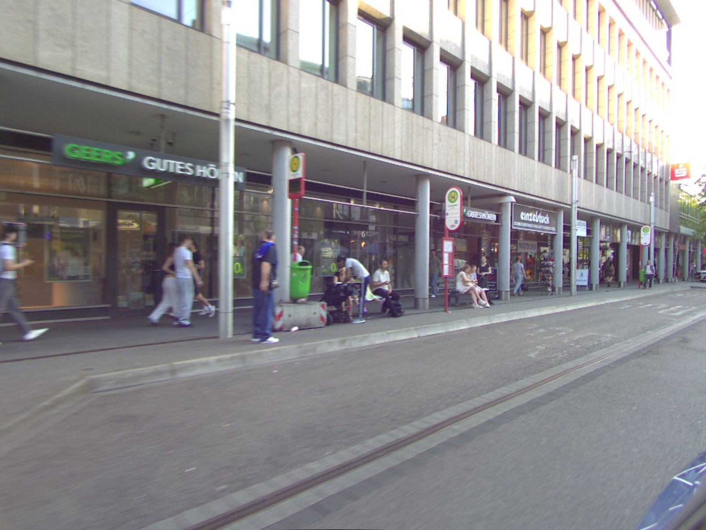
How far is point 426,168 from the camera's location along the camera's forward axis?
1247 cm

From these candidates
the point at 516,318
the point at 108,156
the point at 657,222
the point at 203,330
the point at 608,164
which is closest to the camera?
the point at 108,156

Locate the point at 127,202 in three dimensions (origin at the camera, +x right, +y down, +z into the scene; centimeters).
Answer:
(-528, -141, 1002)

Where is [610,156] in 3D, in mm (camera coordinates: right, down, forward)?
(14176, -5795, 24712)

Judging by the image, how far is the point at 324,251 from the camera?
577 inches

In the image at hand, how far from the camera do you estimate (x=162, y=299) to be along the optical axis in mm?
8833

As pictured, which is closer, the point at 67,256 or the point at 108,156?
the point at 108,156

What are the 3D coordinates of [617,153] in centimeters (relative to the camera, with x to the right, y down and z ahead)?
(1445, -587, 2452)

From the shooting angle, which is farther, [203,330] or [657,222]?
[657,222]

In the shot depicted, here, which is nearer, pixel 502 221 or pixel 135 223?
pixel 135 223

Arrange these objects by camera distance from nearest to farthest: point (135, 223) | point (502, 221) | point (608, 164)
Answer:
1. point (135, 223)
2. point (502, 221)
3. point (608, 164)

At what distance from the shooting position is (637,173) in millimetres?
27499

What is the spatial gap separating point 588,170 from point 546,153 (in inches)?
202

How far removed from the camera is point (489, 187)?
1553 centimetres

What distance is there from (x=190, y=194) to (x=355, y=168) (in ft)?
16.3

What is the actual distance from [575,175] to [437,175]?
945 centimetres

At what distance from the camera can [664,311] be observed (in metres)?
14.3

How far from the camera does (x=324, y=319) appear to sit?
9.10m

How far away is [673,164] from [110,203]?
38.9m

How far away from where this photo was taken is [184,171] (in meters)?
7.72

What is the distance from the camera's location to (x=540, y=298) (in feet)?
53.7

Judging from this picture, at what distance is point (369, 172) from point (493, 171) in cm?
464

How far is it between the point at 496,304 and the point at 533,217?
5.98 m
